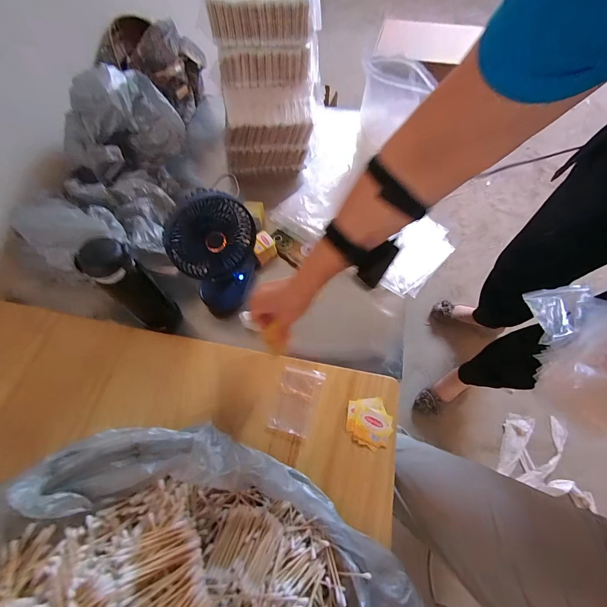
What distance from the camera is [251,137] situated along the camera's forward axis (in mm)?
656

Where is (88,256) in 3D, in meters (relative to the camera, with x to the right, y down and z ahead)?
(-0.281, -0.061, 0.386)

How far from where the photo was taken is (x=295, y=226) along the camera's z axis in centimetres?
63.8

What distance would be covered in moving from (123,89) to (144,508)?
70.2 centimetres

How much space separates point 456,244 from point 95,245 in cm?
119.8

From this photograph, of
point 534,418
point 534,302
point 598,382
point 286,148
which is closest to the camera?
point 598,382

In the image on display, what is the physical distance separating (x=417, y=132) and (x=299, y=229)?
1.313 feet

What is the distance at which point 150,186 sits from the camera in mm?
565

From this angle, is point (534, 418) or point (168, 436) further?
point (534, 418)

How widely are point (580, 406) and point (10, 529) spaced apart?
24.18 inches

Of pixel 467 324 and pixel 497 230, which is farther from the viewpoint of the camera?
pixel 497 230

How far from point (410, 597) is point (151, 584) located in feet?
0.934

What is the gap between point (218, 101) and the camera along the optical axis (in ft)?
3.041

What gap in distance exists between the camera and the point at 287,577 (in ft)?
1.072

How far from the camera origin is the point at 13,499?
0.974 feet

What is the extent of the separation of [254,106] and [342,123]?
1.361 feet

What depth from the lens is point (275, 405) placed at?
17.82 inches

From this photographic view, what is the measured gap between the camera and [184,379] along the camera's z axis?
18.81 inches

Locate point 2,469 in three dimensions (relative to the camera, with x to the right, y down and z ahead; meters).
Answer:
(-0.420, 0.232, 0.413)

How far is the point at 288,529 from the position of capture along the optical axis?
35.5 cm

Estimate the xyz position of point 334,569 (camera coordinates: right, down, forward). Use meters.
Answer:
(0.037, 0.317, 0.352)

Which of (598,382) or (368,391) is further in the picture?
(368,391)

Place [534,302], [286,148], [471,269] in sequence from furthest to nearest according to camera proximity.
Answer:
1. [471,269]
2. [286,148]
3. [534,302]
